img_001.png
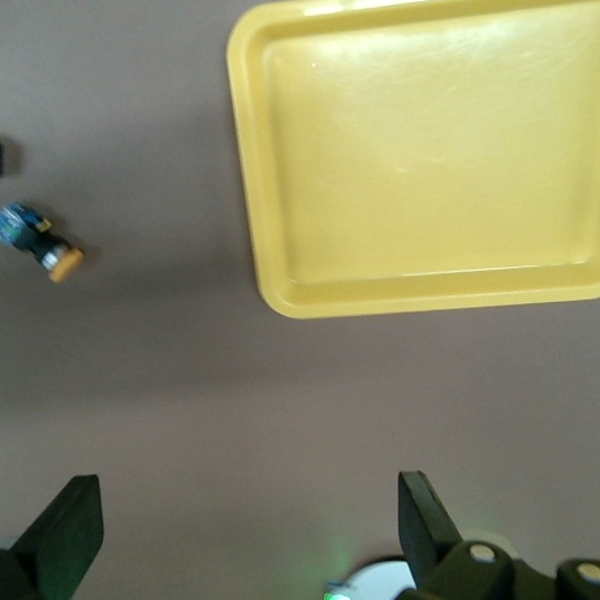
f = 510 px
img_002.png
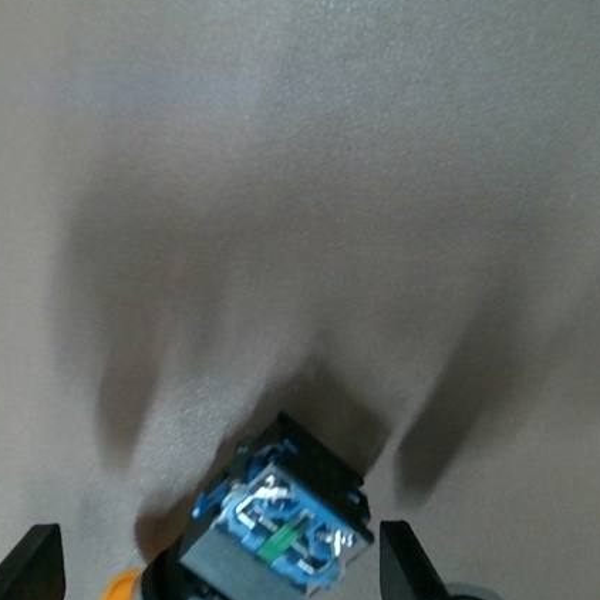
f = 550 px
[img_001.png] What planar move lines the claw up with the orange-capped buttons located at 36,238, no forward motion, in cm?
left: 21.6 cm, up: 8.0 cm
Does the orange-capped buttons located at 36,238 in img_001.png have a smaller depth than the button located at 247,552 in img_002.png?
no
